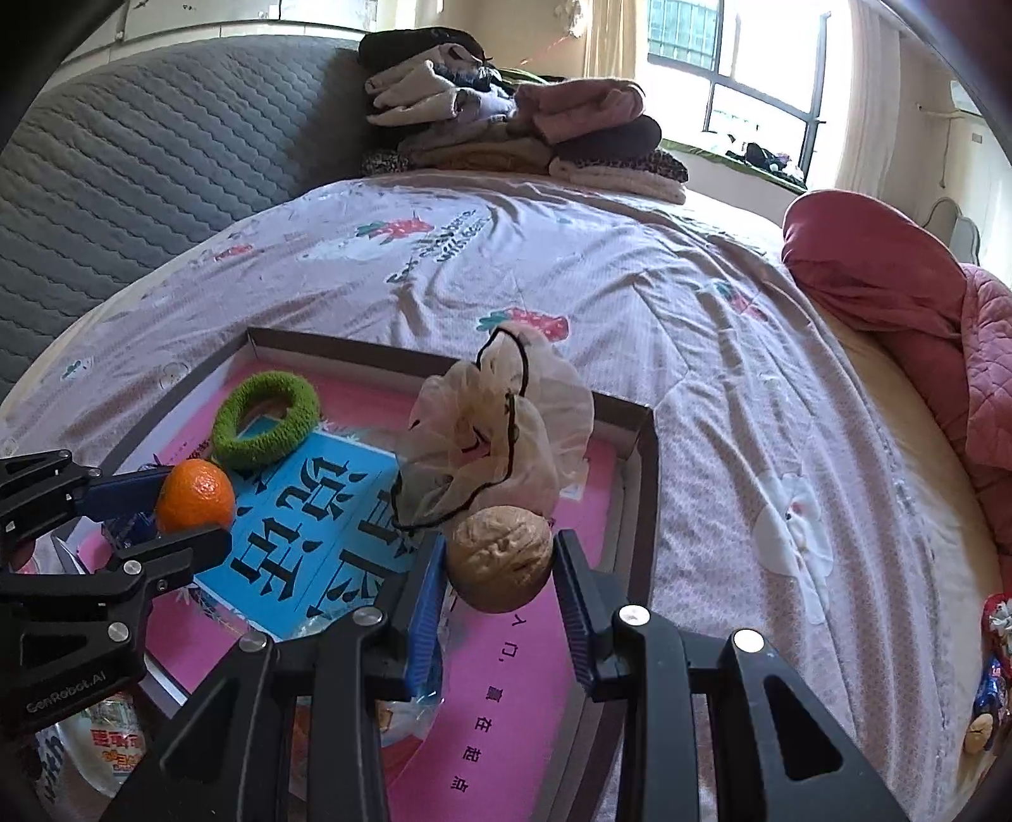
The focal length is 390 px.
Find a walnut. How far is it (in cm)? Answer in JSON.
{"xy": [500, 549], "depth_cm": 10.6}
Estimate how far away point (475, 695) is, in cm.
12.2
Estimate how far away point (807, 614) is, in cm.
13.5
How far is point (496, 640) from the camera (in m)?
0.138
